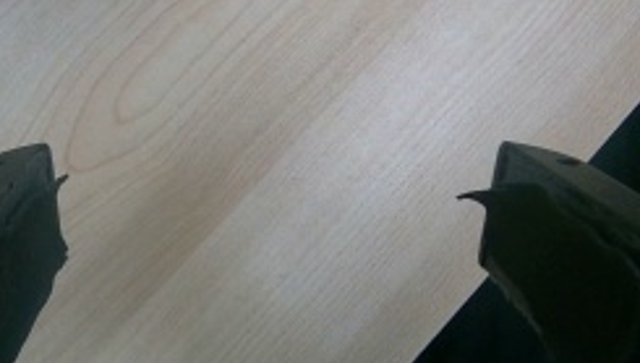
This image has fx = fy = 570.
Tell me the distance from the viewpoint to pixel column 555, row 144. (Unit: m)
0.218 metres

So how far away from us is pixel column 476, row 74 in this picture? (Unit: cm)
20.8 centimetres

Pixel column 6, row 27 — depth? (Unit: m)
0.161 metres

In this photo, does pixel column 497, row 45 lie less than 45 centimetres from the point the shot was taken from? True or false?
True

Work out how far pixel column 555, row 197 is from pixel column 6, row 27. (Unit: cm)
15.6 centimetres

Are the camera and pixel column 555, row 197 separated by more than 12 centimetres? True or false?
False

